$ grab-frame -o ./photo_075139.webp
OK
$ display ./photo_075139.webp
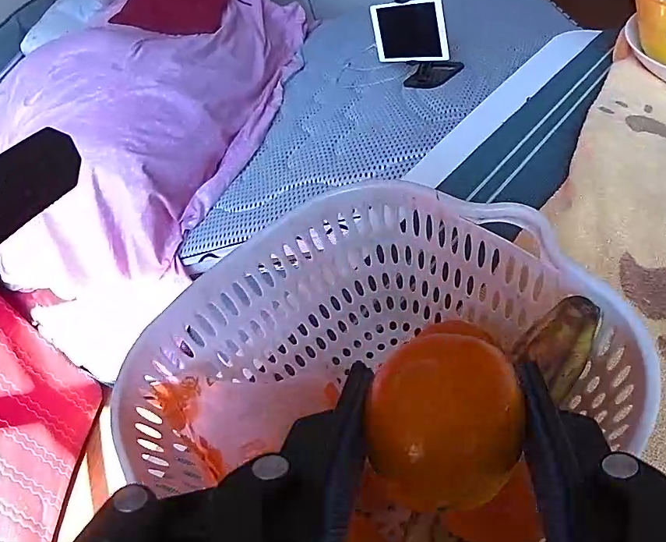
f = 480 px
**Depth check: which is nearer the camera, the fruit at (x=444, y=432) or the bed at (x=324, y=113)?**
The closer one is the fruit.

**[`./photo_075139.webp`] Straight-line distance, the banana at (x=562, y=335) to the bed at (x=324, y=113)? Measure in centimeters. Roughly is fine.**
Estimated: 124 cm.

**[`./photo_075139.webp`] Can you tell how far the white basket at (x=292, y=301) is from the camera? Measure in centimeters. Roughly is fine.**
22 cm, roughly.

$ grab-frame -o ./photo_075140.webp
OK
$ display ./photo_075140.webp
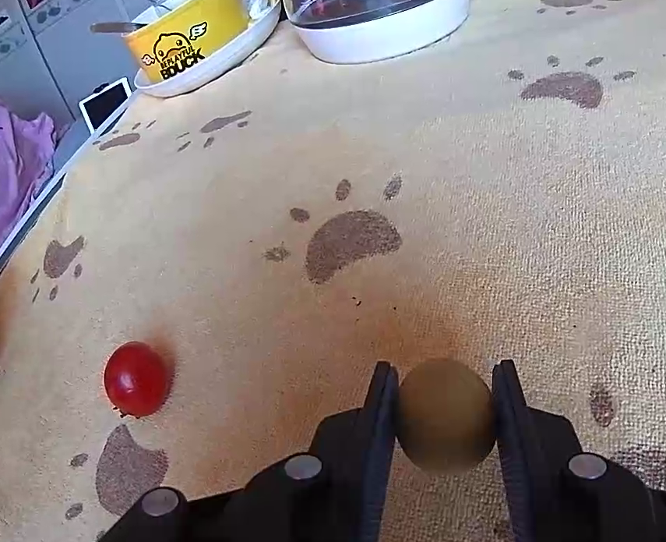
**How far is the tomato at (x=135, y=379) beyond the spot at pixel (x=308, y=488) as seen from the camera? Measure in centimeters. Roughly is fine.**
Estimated 10 cm.

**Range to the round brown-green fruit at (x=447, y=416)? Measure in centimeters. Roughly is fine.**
10 cm, roughly.

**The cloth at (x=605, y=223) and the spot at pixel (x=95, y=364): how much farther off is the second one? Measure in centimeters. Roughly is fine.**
Roughly 6 cm farther from the camera.

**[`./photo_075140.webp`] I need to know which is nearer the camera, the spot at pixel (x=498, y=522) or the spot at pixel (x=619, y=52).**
The spot at pixel (x=498, y=522).

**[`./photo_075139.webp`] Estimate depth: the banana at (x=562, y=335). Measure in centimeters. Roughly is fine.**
14 cm, roughly.

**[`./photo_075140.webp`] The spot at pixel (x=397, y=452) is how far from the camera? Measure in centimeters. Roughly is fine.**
About 14 cm.

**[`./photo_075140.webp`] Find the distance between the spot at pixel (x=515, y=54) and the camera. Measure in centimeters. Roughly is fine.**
27 cm or so.

